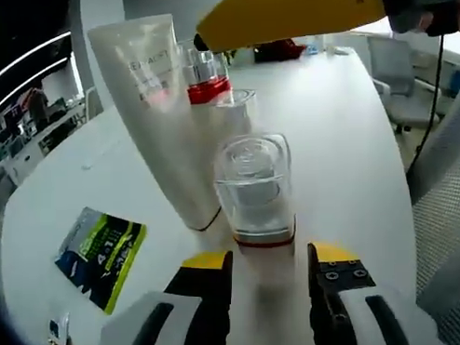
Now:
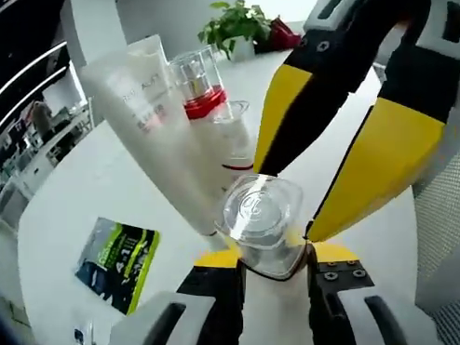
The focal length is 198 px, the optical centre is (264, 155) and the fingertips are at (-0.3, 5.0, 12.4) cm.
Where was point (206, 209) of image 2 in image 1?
[198, 200]
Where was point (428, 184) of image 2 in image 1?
[424, 195]
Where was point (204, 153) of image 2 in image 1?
[203, 140]
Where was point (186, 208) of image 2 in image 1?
[177, 197]
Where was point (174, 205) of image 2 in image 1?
[165, 193]
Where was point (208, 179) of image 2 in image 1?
[203, 168]
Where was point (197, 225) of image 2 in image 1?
[187, 217]
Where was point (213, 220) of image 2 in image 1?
[204, 214]
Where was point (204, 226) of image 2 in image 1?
[194, 219]
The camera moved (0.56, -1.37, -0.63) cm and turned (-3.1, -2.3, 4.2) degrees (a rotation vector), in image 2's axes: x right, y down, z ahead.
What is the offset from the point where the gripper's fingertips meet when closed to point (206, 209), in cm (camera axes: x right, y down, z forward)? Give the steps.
In image 1: (198, 200)
Lens distortion: small
Without the rotation = (198, 200) rotated by (3.1, 2.3, -4.2) degrees = (210, 193)
Disparity in y = 193 − 209 = -16 px
Pixels from centre = 193 − 155 = 38 px
Depth = (focal length × move down − pixels from centre × move ahead) ÷ disparity = (198 × (-1.37) − 38 × (-0.63)) ÷ (-16) = (-271.26 − (-23.94)) ÷ (-16) = -247.32 ÷ (-16) = 15.5 cm
Right of the camera ≈ -4.8 cm
Down from the camera ≈ 4.5 cm
Offset = (right, down, depth) − fingertips = (-4.8, 4.5, 15.5) − (-0.3, 5.0, 12.4) = (-4.5, -0.5, 3.1) cm
Between the fingers? no
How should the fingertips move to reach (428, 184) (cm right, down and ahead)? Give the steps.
In image 1: (424, 195)
Lens distortion: too large to triangulate
Depth ≈ 16.6 cm
Right of the camera ≈ 18.8 cm
Down from the camera ≈ 3.3 cm
Offset = (right, down, depth) − fingertips = (18.8, 3.3, 16.6) − (-0.3, 5.0, 12.4) = (19.1, -1.7, 4.2) cm
Between the fingers? no
